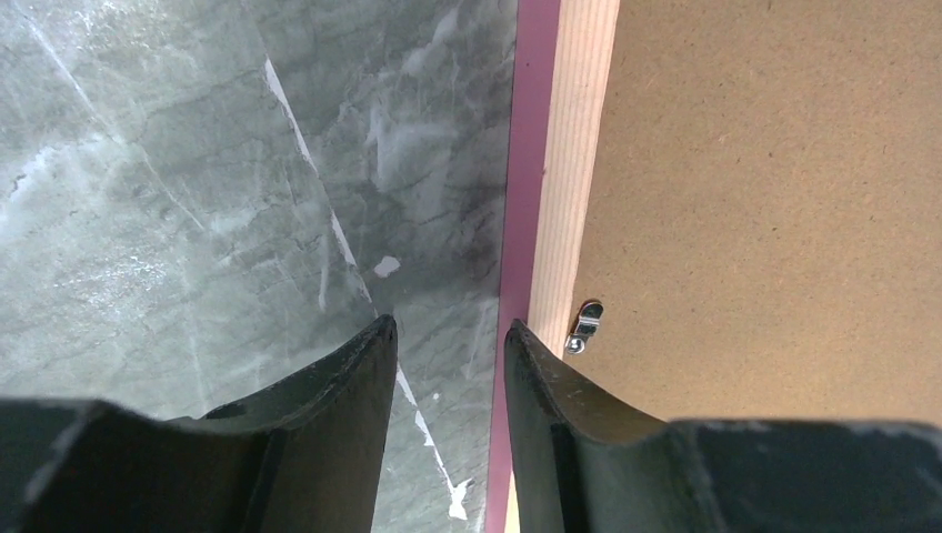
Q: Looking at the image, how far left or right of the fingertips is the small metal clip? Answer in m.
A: Right by 0.047 m
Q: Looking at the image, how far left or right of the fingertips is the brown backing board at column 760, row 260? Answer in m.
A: Right by 0.115 m
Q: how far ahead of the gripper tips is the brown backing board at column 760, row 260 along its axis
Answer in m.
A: ~0.036 m
